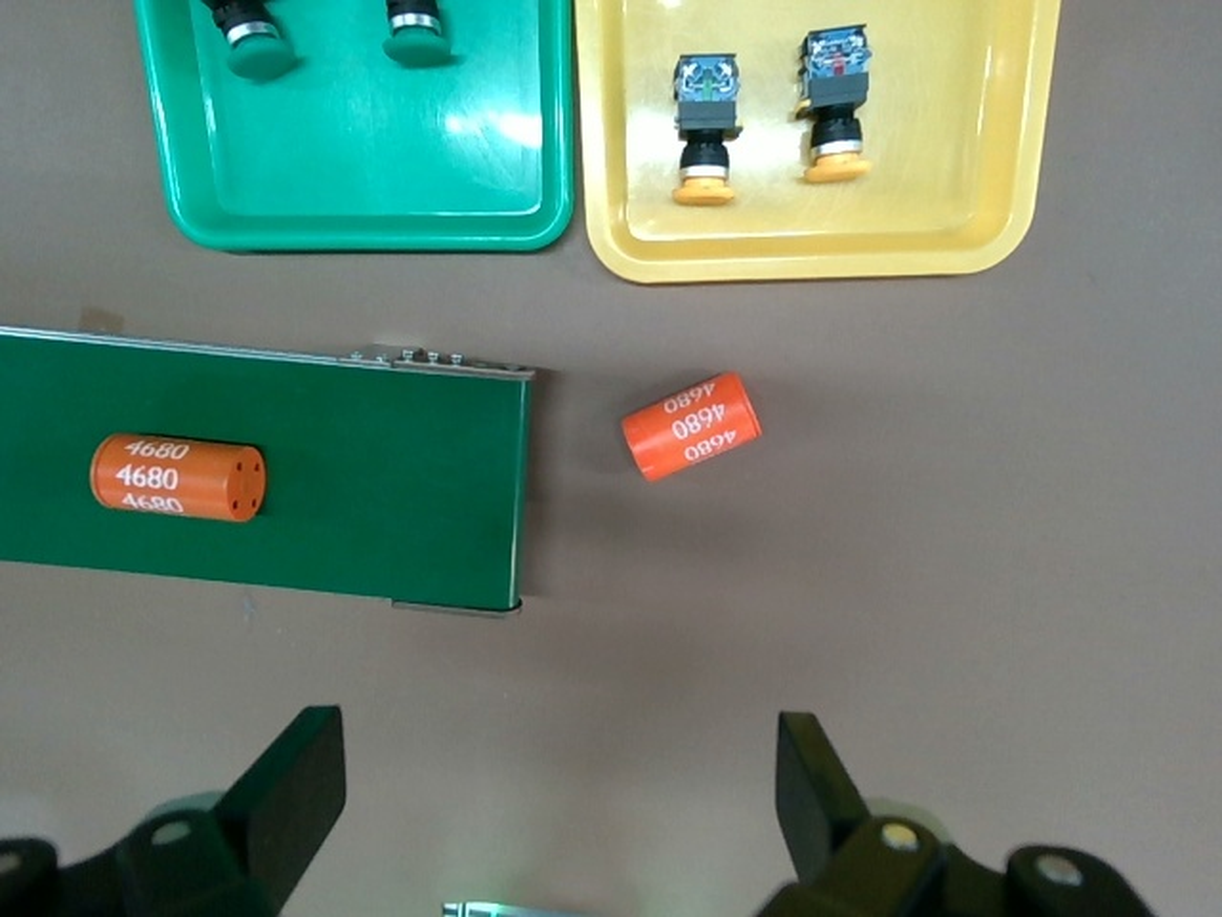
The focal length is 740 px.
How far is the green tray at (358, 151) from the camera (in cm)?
44.6
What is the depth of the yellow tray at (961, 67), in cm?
42.7
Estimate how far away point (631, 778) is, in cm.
58.8
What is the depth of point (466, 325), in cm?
49.1
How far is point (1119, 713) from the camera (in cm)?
55.2
